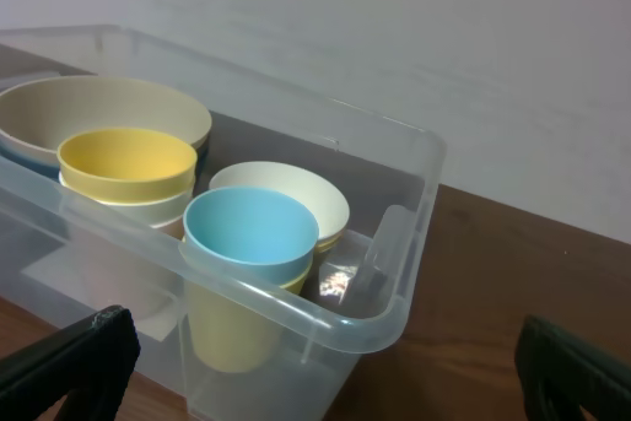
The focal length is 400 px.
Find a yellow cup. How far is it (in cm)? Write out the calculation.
Pixel: (235, 335)
Opposite edges: (187, 317), (268, 357)
Size in pixels = √((268 − 187)² + (357 − 317)²) = 90 px
True size ≈ 4.1 cm
Depth = focal length × true size / size in pixels = 400 × 4.1 / 90 = 18.2 cm
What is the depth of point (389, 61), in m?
0.540
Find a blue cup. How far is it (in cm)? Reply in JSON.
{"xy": [252, 226], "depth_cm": 25.1}
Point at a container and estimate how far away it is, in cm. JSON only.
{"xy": [6, 216], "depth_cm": 21.3}
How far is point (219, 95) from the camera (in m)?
0.419
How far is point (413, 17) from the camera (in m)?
0.510
